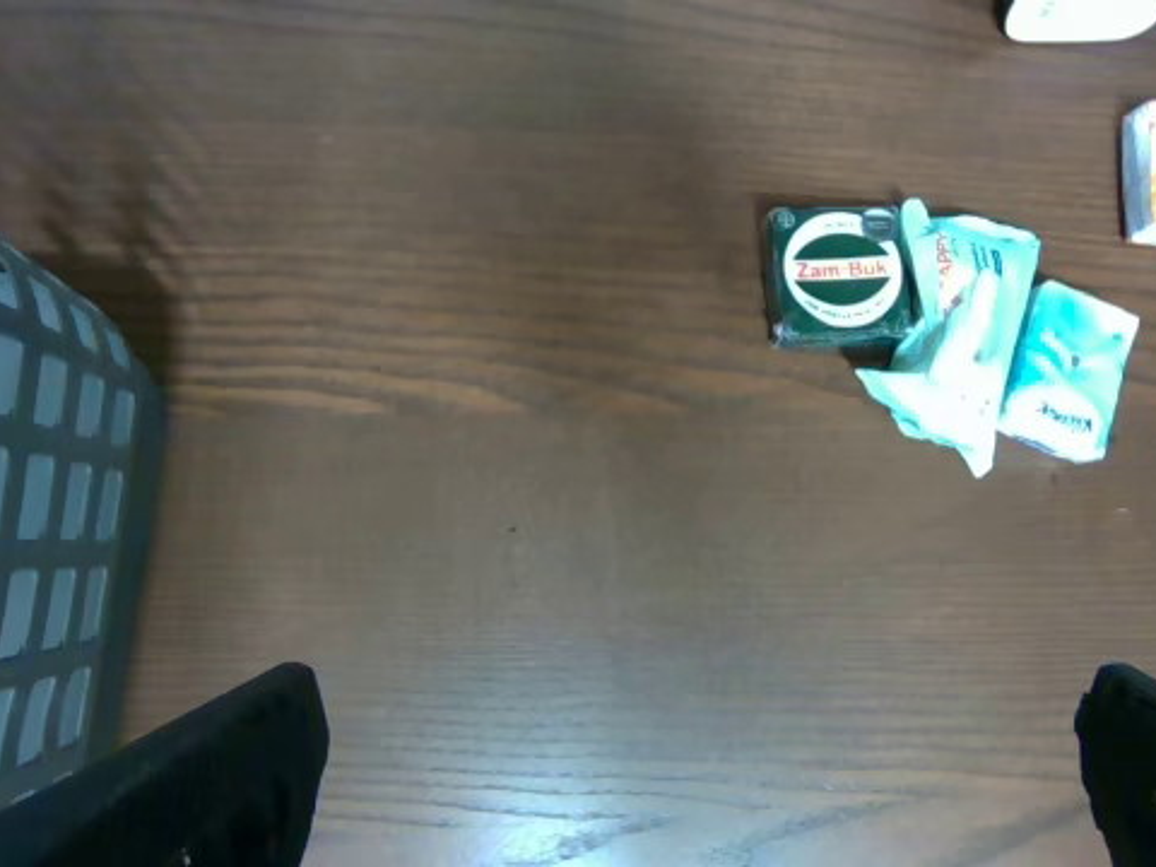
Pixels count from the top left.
Q: Please tell me how long the teal packet at (1077, 340) is. Reply in plain English.
A: Best guess, 7.8 cm.
Q: Ignore everything else; how wide is the dark green Zam-Buk tin at (841, 297)? Reply in plain English.
A: I'd put it at 6.4 cm.
